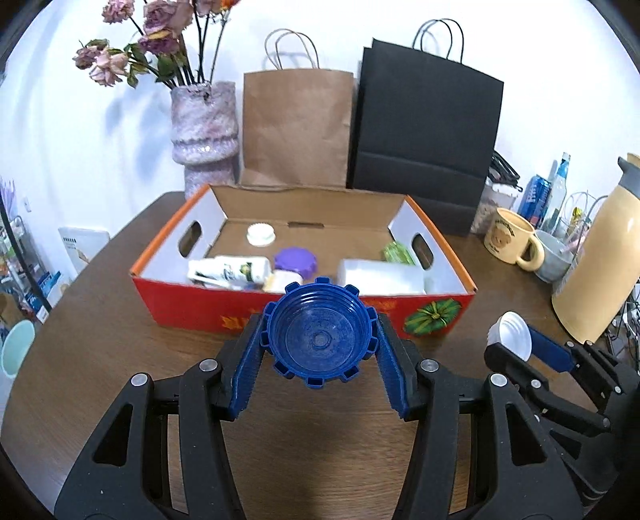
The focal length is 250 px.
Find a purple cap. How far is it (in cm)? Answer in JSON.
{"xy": [295, 260], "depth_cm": 29.6}
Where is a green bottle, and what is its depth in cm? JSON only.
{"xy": [396, 252], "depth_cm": 31.4}
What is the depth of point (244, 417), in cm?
15.9
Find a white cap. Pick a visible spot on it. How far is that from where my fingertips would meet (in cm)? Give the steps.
Where the fingertips would meet: at (318, 318), depth ≈ 13.1 cm
White cap: at (261, 234), depth ≈ 34.4 cm
Forward = object depth − fingertip depth = 34.4 − 13.1 = 21.3 cm
Right of the fingertips ≈ -8.1 cm
Down from the fingertips ≈ -6.2 cm
Total distance = √(forward² + right² + down²) = √(21.3² + (-8.1)² + (-6.2)²) = 23.6 cm
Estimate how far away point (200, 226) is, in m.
0.311
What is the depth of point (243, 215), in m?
0.390
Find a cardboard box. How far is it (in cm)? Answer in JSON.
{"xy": [200, 308], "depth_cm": 19.5}
